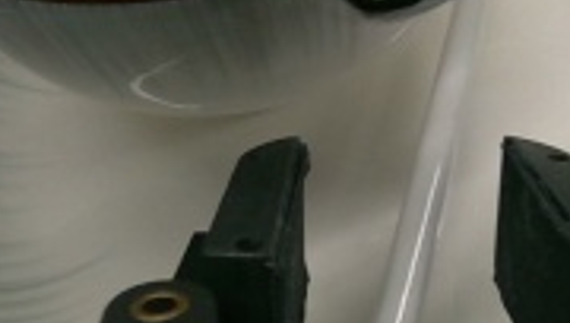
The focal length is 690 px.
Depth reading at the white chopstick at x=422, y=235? 10.1 centimetres
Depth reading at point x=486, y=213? 13.8 centimetres
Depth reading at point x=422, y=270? 10.3 centimetres
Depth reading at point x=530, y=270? 8.3 centimetres
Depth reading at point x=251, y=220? 7.9 centimetres
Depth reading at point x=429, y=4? 6.2 centimetres
